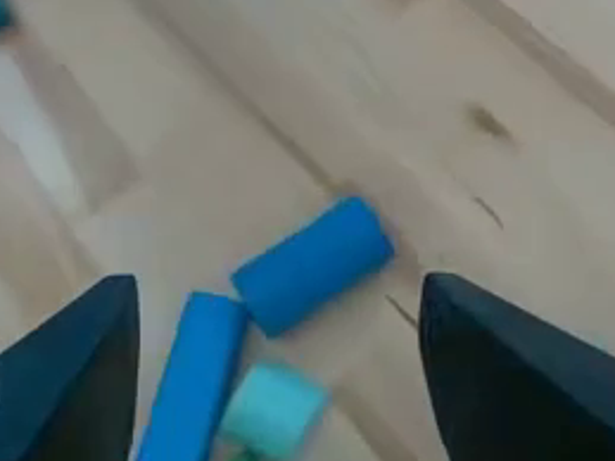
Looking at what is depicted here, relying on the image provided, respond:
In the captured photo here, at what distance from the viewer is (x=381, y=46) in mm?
365

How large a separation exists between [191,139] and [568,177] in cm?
16.7

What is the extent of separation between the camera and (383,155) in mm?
347

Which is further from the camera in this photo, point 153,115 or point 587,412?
point 153,115

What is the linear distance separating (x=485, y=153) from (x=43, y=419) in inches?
11.73

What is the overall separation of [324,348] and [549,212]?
108mm

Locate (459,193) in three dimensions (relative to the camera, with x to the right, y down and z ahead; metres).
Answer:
(0.063, -0.016, 0.337)

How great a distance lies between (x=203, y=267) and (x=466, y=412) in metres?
0.253

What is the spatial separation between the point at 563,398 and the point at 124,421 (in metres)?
0.050

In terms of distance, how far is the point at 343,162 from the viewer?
1.142ft

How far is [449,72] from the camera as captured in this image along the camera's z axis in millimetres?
356

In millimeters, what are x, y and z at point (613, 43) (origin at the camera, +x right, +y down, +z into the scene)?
(133, -82, 350)

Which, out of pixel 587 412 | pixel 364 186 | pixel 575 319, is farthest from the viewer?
pixel 364 186

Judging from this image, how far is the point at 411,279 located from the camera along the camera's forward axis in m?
0.328

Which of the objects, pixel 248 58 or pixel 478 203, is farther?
pixel 248 58

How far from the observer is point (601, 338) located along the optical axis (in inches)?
12.29

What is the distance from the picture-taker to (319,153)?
0.351 metres

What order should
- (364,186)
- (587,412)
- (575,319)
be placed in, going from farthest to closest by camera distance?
(364,186), (575,319), (587,412)

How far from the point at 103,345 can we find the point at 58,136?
0.314m

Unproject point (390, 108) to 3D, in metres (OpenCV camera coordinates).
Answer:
(0.037, -0.056, 0.354)

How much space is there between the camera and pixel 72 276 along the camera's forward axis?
1.138ft

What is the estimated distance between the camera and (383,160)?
34.6cm

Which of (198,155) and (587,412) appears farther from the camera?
(198,155)
